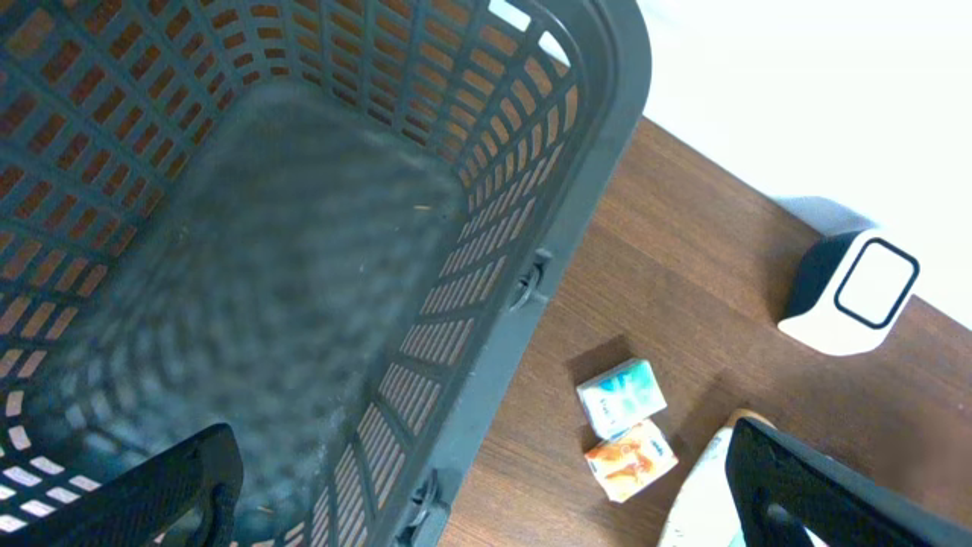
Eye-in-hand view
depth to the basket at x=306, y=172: 17.4 inches.
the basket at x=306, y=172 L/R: Left.
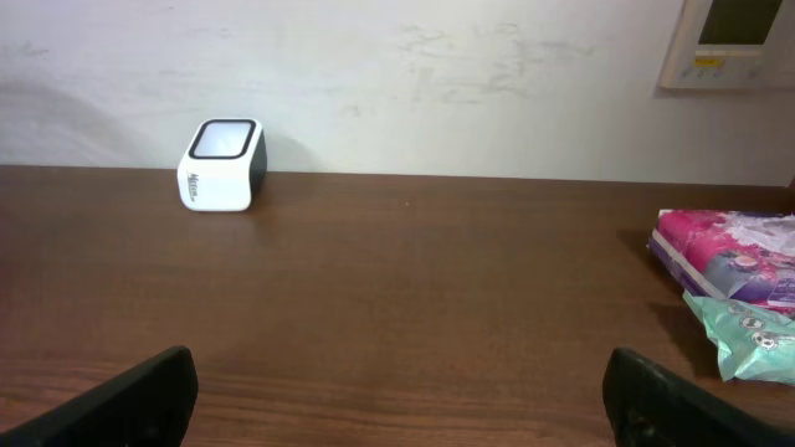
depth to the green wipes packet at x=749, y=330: 11.2 inches.
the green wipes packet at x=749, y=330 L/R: Right.
